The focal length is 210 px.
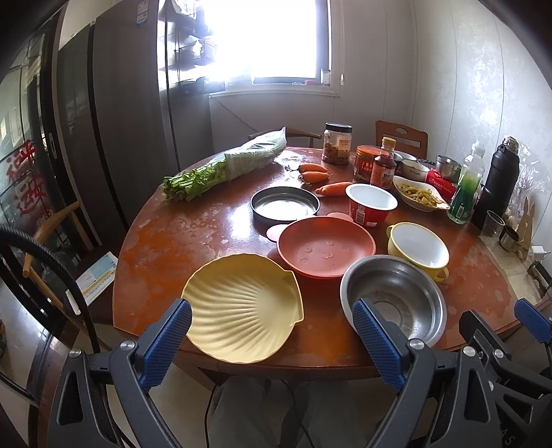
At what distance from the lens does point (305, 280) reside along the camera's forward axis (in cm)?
29.2

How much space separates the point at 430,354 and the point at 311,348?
17.4cm

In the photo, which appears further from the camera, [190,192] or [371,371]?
[190,192]

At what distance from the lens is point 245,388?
0.39 meters

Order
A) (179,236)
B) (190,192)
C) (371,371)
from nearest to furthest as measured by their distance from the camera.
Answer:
(371,371) → (179,236) → (190,192)

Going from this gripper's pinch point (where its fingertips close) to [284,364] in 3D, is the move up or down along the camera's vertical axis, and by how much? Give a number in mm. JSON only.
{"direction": "down", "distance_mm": 97}

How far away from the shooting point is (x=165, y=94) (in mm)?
709

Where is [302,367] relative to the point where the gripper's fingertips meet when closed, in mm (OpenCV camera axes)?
(30, 100, 66)

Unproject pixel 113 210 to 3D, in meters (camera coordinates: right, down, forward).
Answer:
(-1.052, -0.199, 1.085)

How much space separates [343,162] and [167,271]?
64.0cm

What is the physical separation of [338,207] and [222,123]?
1283mm

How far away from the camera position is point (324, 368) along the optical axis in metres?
0.19

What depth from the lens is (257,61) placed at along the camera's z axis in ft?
3.67

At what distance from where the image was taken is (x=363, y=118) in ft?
4.13

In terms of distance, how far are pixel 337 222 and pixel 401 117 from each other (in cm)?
150.7

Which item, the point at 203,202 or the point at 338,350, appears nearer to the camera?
the point at 338,350

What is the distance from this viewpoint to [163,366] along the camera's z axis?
0.07m

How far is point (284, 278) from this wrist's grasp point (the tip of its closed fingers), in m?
0.14

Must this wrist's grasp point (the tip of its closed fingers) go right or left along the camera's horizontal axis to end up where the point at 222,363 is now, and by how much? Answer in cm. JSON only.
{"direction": "left", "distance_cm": 5.8}

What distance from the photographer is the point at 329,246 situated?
0.34 meters

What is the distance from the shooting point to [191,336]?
196 mm

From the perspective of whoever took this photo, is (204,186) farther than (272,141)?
No

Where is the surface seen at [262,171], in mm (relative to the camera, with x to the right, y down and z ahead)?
(-35, -208, 605)

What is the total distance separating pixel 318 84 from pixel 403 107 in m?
0.67

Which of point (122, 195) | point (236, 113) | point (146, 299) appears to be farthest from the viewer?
point (236, 113)

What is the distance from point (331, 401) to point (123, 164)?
132.2cm

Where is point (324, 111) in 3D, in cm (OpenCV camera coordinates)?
(35.8, -91.3, 126.4)
